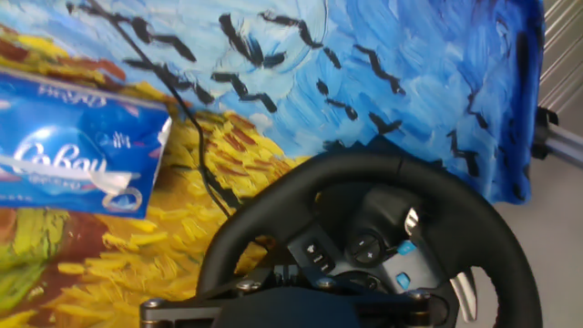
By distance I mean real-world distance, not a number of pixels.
Please compute the straight-line distance between point column 214, row 246 and point column 460, row 200. Answer in a sentence. It comes to 205 mm.
Point column 460, row 261 is how far from the camera? Answer in a sentence. I'd estimate 328 mm.
Camera distance of point column 214, row 246? Answer in a sentence. It's roughly 353 mm from the lens.
Could you estimate how far point column 460, row 200 is from the camera? Tell me briefly. Close to 320 mm.
How far does point column 450, row 26 lie from the point of view of this shot? Answer in a sentence. It's about 450 mm away.
